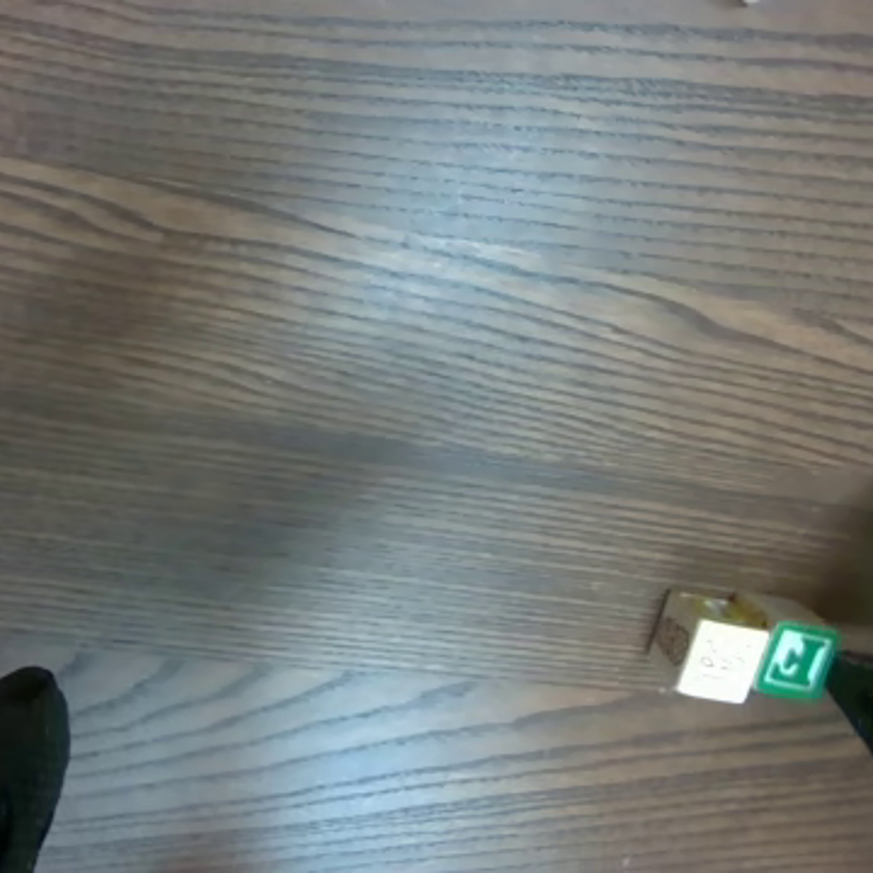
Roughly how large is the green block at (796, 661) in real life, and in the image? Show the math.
Actual size ≈ 3.1 cm
Opposite edges: (785, 698), (809, 624)
Size in the image = √((809 − 785)² + (698 − 624)²) = 78 px
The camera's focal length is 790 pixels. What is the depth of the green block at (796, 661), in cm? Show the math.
Distance = focal length × actual size / size in the image = 790 × 3.1 / 78 = 31.4 cm
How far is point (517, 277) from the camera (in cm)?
27.8
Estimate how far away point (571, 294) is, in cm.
28.3
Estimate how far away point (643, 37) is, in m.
0.269
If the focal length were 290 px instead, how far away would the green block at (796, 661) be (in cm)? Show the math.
Distance = focal length × actual size / size in the image = 290 × 3.1 / 78 = 11.5 cm
